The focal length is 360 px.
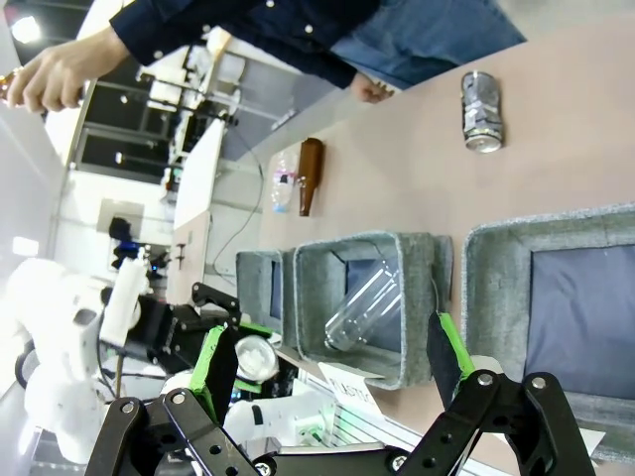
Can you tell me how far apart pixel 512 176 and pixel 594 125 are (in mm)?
126

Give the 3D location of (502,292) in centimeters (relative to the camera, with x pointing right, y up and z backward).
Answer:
(20.4, -4.6, -34.7)

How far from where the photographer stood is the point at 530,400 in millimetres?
85

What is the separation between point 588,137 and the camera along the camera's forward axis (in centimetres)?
28.0

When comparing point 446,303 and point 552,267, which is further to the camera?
point 446,303

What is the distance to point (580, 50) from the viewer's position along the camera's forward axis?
273 millimetres

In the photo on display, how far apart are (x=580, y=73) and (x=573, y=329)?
27.1 centimetres

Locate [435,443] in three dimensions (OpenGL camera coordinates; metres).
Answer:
(0.030, -0.047, -0.075)

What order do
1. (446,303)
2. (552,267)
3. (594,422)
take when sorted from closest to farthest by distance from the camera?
1. (594,422)
2. (552,267)
3. (446,303)

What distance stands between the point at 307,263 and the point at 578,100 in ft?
1.632

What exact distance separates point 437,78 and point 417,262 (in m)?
0.316

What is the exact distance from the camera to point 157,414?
97 mm

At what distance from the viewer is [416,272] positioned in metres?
0.413

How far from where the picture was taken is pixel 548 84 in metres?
0.325

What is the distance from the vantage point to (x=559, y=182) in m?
0.319

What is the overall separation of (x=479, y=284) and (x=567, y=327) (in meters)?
0.104

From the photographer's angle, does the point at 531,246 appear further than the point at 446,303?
No

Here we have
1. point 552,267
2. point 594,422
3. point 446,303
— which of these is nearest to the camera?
point 594,422

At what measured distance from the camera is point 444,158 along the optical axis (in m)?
0.494

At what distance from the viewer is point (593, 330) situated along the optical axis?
0.255 meters

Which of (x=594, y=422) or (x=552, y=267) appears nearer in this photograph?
(x=594, y=422)

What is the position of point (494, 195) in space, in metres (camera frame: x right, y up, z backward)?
(0.227, 0.065, -0.404)

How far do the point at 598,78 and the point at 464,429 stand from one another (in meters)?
0.388
